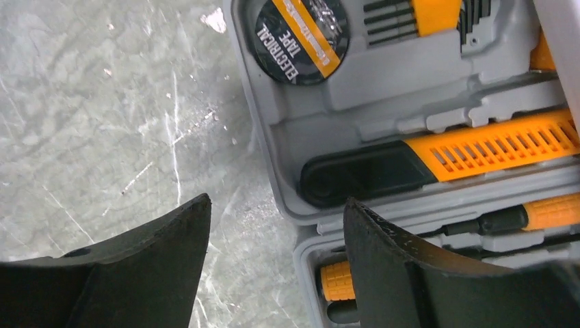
quick check: the surface at (189,251) or the surface at (494,170) closer to cam?
The surface at (189,251).

What's the camera depth reading for the surface at (185,290)?
Roughly 0.111 meters.

how far is the surface at (189,251) from the surface at (374,72) in real life
Roughly 0.113 meters.

